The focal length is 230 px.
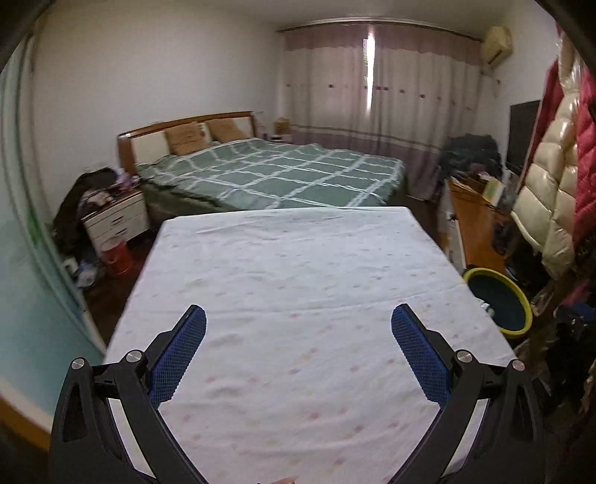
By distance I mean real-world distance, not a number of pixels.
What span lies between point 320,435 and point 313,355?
103mm

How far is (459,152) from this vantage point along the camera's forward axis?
5.862ft

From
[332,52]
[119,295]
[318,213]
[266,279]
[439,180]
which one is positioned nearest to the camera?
[266,279]

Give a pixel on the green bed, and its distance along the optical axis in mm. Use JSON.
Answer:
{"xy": [275, 174], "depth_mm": 1546}

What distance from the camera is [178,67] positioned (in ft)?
5.675

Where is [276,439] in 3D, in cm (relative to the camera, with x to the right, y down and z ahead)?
(-1.9, 19.1, 16.5)

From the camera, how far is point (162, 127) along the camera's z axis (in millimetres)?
1886

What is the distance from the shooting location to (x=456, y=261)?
2.940 ft

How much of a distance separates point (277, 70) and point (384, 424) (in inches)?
166.22

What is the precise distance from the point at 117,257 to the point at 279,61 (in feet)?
12.075

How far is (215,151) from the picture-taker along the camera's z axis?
6.910ft

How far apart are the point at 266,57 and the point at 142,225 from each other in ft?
10.128

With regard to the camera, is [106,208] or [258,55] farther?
[258,55]

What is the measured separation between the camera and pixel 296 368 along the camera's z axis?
240 mm

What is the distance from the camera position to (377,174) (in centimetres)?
157.4

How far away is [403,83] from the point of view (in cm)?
224.5

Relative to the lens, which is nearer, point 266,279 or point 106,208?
point 266,279

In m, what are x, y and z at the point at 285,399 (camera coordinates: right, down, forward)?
(-0.011, 0.165, 0.206)
